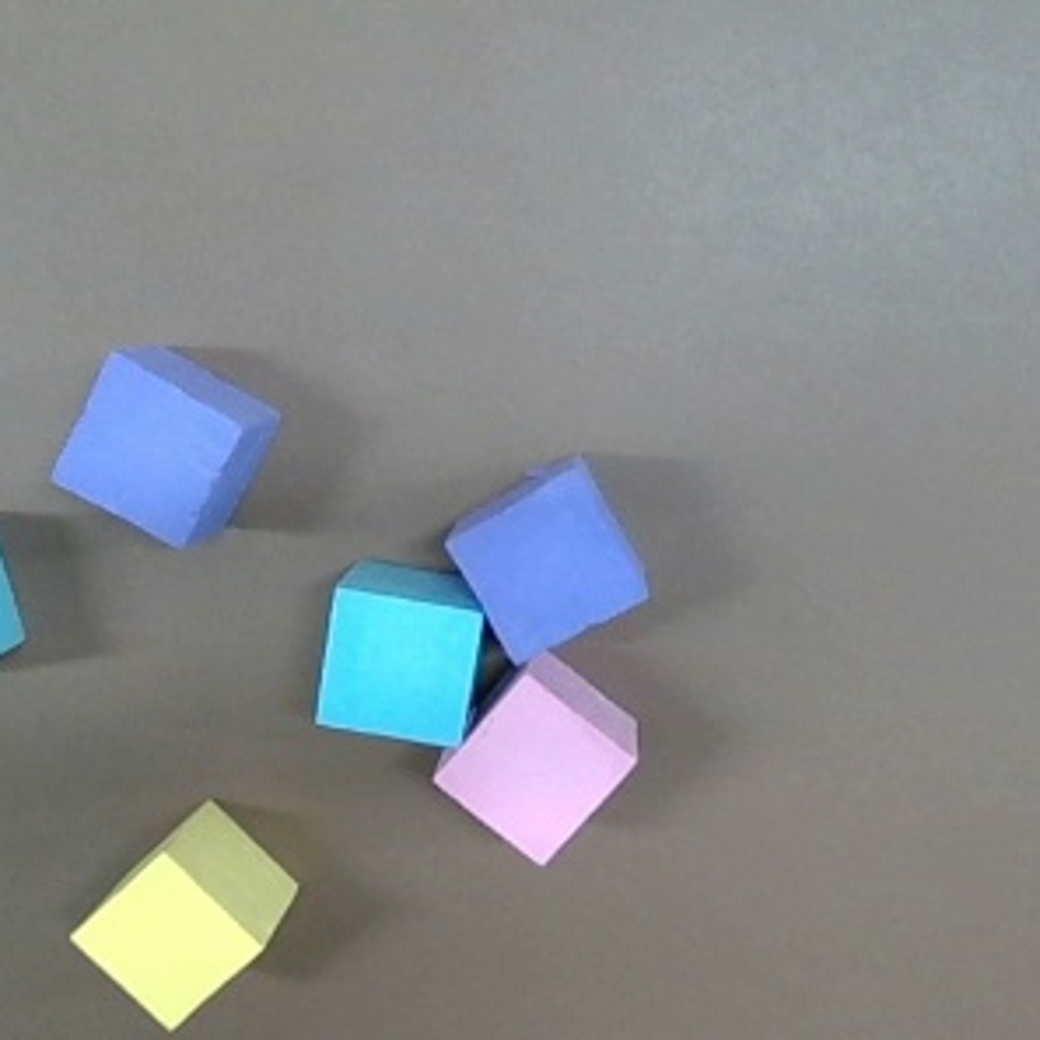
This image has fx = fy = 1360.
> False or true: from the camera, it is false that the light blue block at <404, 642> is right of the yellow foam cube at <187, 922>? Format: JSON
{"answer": "false"}
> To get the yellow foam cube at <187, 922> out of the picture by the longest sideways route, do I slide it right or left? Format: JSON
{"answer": "right"}
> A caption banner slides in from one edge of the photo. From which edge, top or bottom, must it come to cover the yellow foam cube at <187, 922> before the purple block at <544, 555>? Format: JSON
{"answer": "bottom"}
